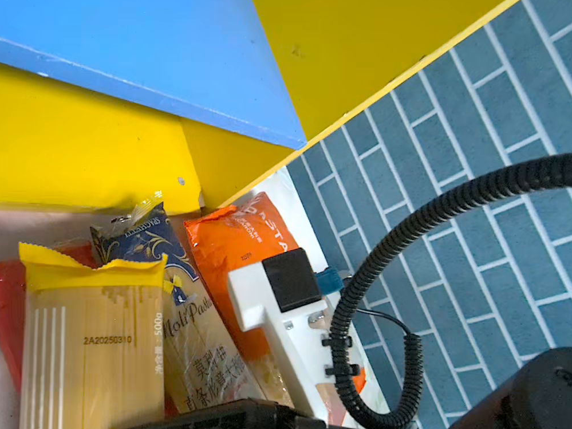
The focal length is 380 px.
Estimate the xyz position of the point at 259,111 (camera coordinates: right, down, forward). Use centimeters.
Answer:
(-2.5, -7.4, 32.3)

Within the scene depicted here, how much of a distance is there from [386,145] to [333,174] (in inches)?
3.62

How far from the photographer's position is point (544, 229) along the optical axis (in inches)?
23.19

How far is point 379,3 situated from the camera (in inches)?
13.87

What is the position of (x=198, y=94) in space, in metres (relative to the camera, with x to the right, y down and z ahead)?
(-0.060, -0.073, 0.260)

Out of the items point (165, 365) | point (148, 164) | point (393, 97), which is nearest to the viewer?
point (165, 365)

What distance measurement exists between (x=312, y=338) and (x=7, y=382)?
0.196m

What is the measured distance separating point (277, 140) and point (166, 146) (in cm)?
14.4

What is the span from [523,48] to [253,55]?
1.292 feet

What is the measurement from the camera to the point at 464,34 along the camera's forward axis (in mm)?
327

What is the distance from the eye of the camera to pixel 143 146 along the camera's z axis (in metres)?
0.390

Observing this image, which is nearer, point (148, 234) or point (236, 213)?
point (148, 234)

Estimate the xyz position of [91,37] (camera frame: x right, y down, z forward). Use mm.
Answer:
(-103, -87, 197)

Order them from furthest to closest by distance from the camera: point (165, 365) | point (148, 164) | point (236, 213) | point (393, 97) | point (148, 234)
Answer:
1. point (393, 97)
2. point (236, 213)
3. point (148, 164)
4. point (148, 234)
5. point (165, 365)

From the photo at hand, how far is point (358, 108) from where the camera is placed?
36.3cm

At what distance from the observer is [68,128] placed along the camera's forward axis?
320 mm

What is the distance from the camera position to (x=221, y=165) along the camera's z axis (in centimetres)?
42.8

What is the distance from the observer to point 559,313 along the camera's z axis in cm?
58.4

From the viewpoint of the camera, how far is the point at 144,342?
19.2 centimetres

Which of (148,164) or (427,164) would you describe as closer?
(148,164)

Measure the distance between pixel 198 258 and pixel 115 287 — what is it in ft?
0.620

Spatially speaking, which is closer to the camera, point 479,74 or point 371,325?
point 479,74

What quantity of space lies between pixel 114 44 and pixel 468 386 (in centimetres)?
65.0
